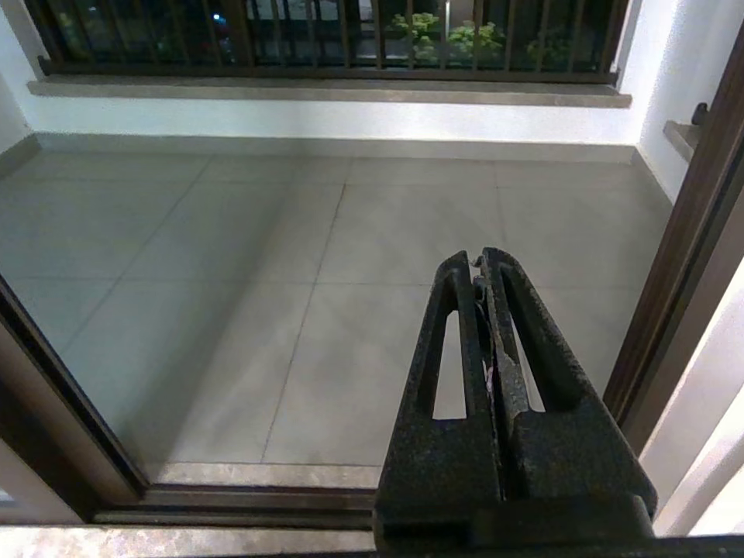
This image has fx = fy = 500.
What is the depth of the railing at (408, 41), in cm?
201.6
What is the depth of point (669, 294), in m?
0.731
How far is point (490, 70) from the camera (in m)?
2.028
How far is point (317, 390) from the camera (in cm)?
118.0
